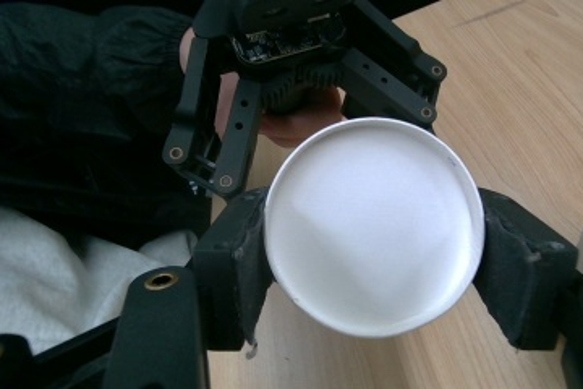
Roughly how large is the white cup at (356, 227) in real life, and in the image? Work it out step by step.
Actual span ≈ 5.1 cm
Edge pixels: (264, 227), (483, 227)
Span in pixels = 483 − 264 = 219 px
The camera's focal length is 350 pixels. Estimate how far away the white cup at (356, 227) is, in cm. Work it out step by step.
Depth = focal length × actual span ÷ span in pixels = 350 × 5.1 ÷ 219 = 8.2 cm
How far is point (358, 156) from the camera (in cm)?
8.4
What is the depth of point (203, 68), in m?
0.144
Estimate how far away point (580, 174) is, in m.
0.253
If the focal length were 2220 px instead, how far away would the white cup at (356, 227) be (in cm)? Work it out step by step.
Depth = focal length × actual span ÷ span in pixels = 2220 × 5.1 ÷ 219 = 51.7 cm
